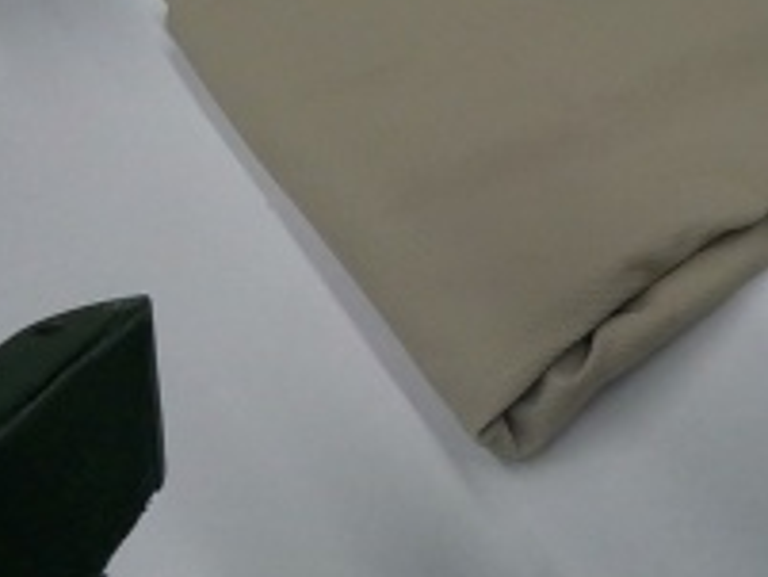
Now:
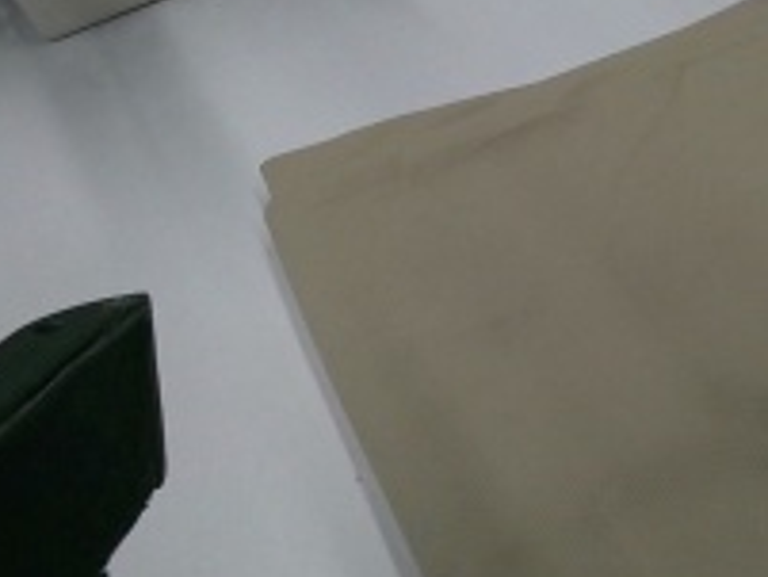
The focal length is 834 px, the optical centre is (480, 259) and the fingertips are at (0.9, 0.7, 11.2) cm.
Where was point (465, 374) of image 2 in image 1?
[353, 106]
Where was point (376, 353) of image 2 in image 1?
[276, 99]
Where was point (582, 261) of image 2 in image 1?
[446, 24]
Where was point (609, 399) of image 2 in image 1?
[472, 110]
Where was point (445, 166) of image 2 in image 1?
out of view
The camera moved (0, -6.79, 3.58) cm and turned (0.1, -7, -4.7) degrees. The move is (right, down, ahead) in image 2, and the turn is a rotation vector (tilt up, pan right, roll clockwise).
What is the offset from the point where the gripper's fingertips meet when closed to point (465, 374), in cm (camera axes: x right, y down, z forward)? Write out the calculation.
Match in image 1: (353, 106)
Lens distortion: small
Corrected for the turn = (353, 106) rotated by (-0.1, 7, 4.7) degrees = (468, 103)
Parallax in y = 103 - 374 = -271 px
Pixels from centre = 103 - 259 = -156 px
Depth = (focal length * move down - pixels from centre * move ahead) / parallax = (834 * (-6.79) - (-156) * 3.58) / (-271) = (-5662.86 - (-558.48)) / (-271) = -5104.38 / (-271) = 18.8 cm
Right of the camera = (x - centre x) * depth / focal length = (465 - 480) * 18.8 / 834 = -0.3 cm
Down from the camera = (y - centre y) * depth / focal length = (374 - 259) * 18.8 / 834 = 2.6 cm
From the fingertips = (right, down, depth) - fingertips = (-0.3, 2.6, 18.8) - (0.9, 0.7, 11.2) = (-1.2, 1.9, 7.6) cm
If I closed now, would that point be between the fingertips? no
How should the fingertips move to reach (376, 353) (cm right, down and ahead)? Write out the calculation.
Match in image 1: (276, 99)
Lens distortion: small
Corrected for the turn = (276, 99) rotated by (-0.1, 7, 4.7) degrees = (395, 92)
Parallax in y = 92 - 353 = -261 px
Pixels from centre = 92 - 259 = -167 px
Depth = (focal length * move down - pixels from centre * move ahead) / parallax = (834 * (-6.79) - (-167) * 3.58) / (-261) = (-5662.86 - (-597.86)) / (-261) = -5065 / (-261) = 19.4 cm
Right of the camera = (x - centre x) * depth / focal length = (376 - 480) * 19.4 / 834 = -2.4 cm
Down from the camera = (y - centre y) * depth / focal length = (353 - 259) * 19.4 / 834 = 2.2 cm
From the fingertips = (right, down, depth) - fingertips = (-2.4, 2.2, 19.4) - (0.9, 0.7, 11.2) = (-3.3, 1.5, 8.2) cm
If I closed now, would that point be between the fingertips? no
